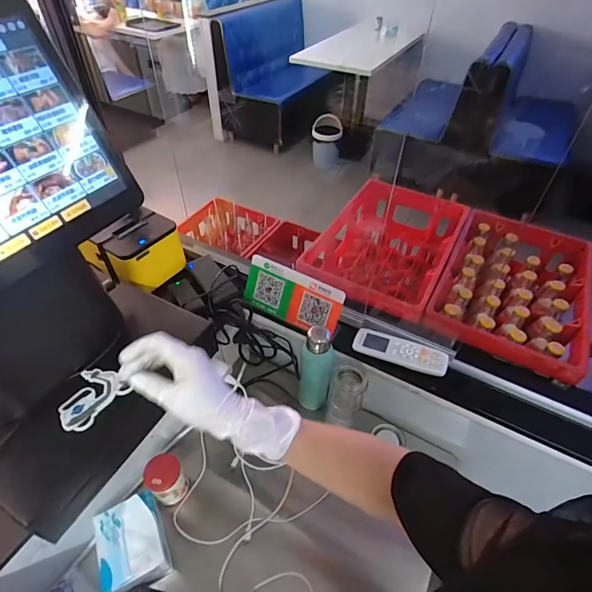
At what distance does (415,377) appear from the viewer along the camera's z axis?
0.65 m

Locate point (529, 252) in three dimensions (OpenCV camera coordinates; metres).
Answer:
(0.569, -0.105, 0.919)

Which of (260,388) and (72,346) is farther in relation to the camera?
(260,388)

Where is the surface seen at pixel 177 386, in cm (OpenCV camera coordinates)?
(-12.0, 9.1, 37.8)

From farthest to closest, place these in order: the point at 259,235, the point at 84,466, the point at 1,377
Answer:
the point at 259,235, the point at 84,466, the point at 1,377

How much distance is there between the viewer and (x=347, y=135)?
2615 mm

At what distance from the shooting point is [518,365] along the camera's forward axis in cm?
66.8

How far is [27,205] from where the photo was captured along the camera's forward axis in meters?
0.40

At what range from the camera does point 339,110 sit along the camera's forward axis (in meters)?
2.59

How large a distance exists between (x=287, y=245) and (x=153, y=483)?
910 millimetres

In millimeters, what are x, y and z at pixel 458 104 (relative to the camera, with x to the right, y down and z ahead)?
(909, -1071, 2103)

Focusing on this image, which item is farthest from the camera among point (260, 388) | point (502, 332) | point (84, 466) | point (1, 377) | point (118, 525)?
point (260, 388)

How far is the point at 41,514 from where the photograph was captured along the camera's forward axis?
1.510 ft

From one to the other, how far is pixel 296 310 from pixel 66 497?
440 millimetres

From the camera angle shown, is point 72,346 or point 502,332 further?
point 502,332

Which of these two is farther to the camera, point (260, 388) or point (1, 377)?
point (260, 388)

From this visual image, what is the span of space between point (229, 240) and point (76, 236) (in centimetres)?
84.2

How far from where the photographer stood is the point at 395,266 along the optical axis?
1.02 m

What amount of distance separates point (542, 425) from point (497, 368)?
4.27 inches

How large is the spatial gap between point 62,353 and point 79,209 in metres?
0.19

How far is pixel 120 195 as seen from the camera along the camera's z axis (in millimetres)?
489

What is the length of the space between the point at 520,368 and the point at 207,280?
0.60 meters

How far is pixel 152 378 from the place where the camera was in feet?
1.25
